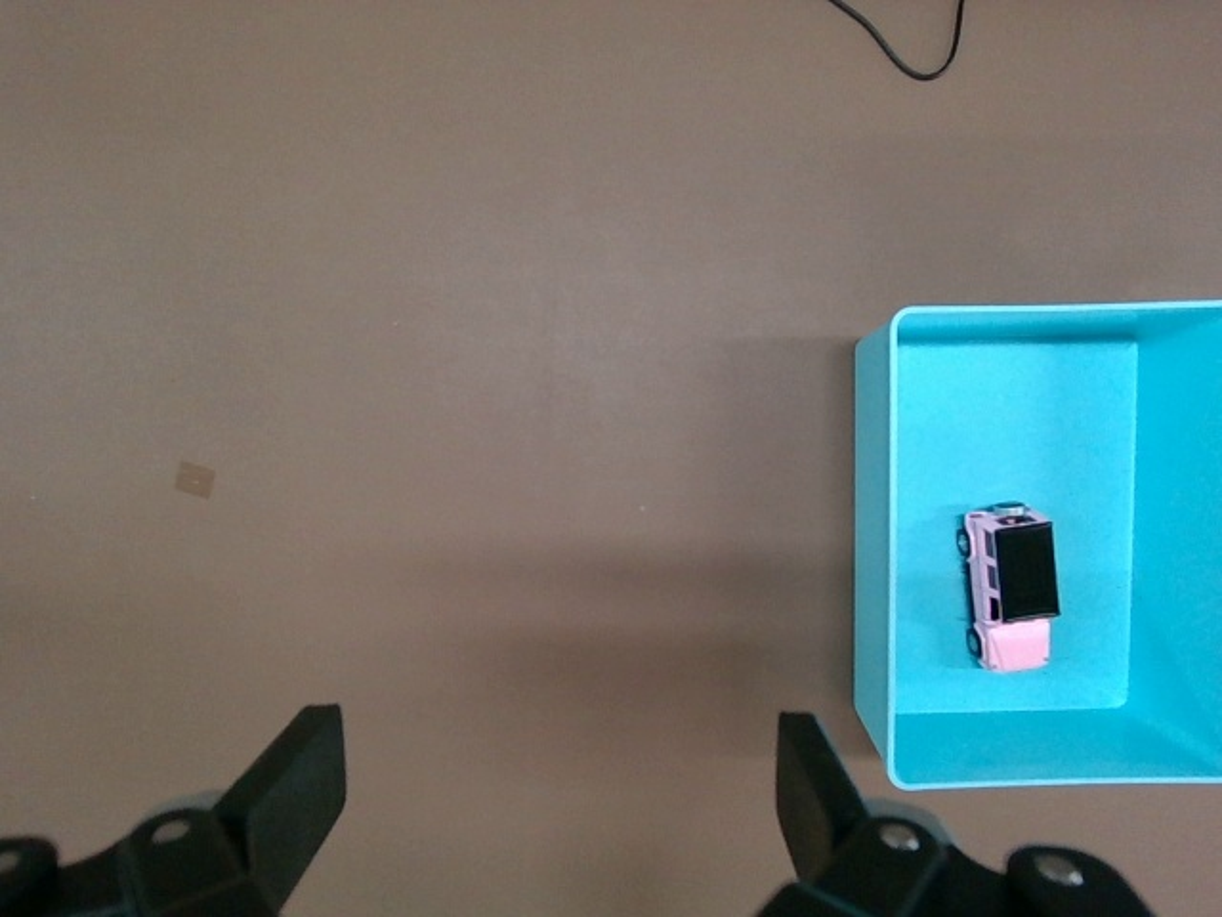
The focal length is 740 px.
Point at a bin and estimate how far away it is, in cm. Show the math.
Pixel: (871, 535)
Edges: (1037, 306), (1037, 784)
Apparent size = 784 - 306 = 478 px
Physical size ~ 31.4 cm
Depth = focal length * physical size / apparent size = 740 * 31.4 / 478 = 48.6 cm
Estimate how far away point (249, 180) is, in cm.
55.6
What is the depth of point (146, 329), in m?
0.565
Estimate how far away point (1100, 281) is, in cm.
56.0
